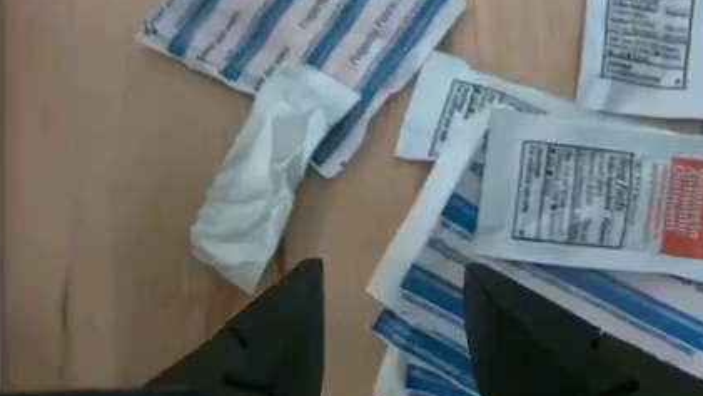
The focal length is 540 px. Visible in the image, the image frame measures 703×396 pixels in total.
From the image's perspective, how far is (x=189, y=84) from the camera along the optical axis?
0.459 feet

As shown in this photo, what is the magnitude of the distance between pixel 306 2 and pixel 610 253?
97 millimetres

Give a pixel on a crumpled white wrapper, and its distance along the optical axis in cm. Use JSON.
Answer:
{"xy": [262, 186], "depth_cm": 13.4}

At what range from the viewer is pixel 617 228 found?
0.419ft

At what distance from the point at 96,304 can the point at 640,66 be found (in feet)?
0.49

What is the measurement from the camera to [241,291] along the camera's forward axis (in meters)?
0.14

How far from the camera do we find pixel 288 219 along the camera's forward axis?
0.445ft

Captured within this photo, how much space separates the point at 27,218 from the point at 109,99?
37mm

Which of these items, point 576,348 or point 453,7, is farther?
point 453,7

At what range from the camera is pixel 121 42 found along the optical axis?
14.1cm

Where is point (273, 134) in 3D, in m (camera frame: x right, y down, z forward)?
(-0.020, -0.016, 0.136)

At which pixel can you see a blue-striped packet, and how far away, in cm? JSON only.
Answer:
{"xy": [429, 301], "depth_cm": 12.8}

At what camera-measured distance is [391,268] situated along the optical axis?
131 millimetres

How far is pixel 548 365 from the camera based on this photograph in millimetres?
71

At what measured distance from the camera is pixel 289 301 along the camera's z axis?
85 millimetres

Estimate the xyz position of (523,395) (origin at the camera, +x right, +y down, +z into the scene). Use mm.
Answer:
(25, 29, 79)

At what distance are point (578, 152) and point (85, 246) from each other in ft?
0.41
